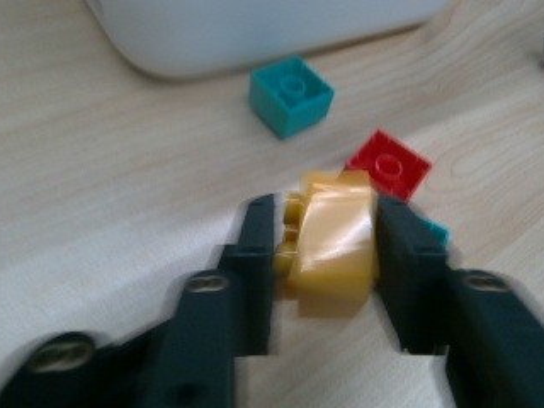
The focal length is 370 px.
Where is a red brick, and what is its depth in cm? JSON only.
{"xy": [388, 164], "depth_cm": 17.3}
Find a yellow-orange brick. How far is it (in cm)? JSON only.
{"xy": [334, 243], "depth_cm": 9.1}
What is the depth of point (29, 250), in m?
0.14
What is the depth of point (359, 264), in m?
0.09
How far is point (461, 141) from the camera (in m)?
0.22
